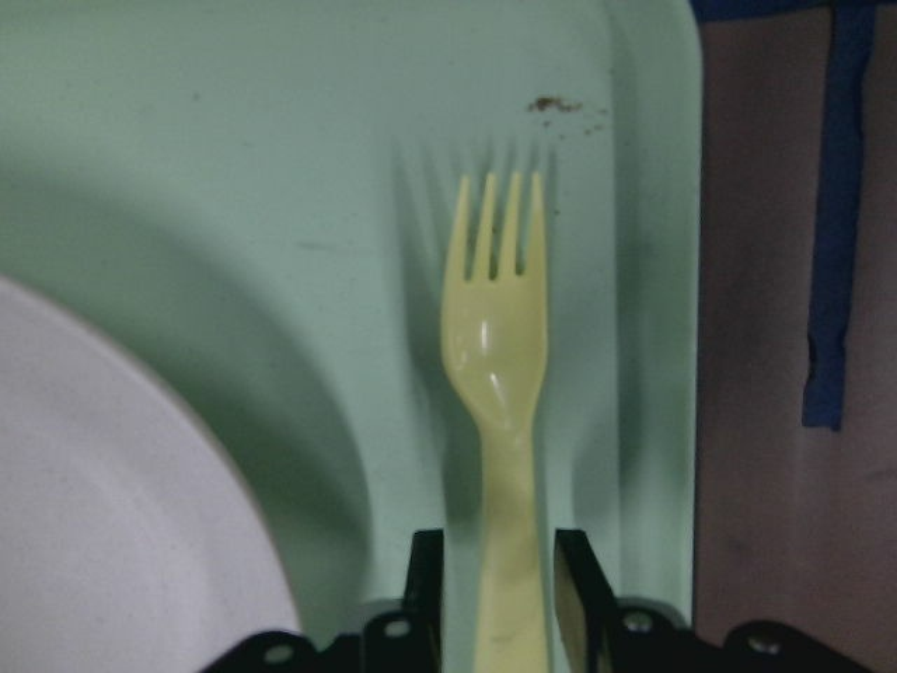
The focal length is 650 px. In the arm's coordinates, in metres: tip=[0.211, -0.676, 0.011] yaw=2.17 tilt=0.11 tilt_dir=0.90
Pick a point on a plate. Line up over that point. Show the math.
Plate: at (142, 567)
Where the gripper would land: (499, 570)
Offset right in the image ≈ -0.090 m
Offset up in the image ≈ 0.002 m
Image right, in the arm's axes = (cos(yaw), sin(yaw)) = (cos(2.17), sin(2.17)) = (-0.564, 0.826)
Image up, in the arm's axes = (-sin(yaw), cos(yaw)) = (-0.826, -0.564)
Move = offset right × image right + offset up × image up = -0.090 × (-0.564, 0.826) + 0.002 × (-0.826, -0.564) = (0.049, -0.075) m
New position = tip + move = (0.211, -0.676) + (0.049, -0.075) = (0.260, -0.751) m
Length of the move = √(0.049² + (-0.075)²) = 0.090 m
Lined up before moving (within 0.02 m)? 0.090 ≥ 0.02, so no
